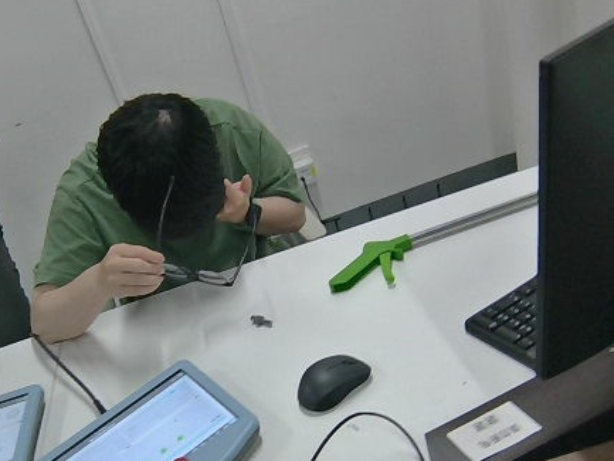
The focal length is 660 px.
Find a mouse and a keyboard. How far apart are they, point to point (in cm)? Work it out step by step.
Mouse: pixel (331, 379), depth ≈ 87.8 cm
Keyboard: pixel (505, 324), depth ≈ 86.9 cm
Gap across the image ≈ 24.1 cm
Depth gap = 87.8 - 86.9 = 0.9 cm
Straight-line distance = √(gap across the image² + depth gap²) = √(24.1² + 0.9²) = 24.1 cm
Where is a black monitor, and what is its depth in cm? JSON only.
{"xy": [606, 114], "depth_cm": 47.5}
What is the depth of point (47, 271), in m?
1.21
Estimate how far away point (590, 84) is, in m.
0.46
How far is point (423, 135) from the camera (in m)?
2.43
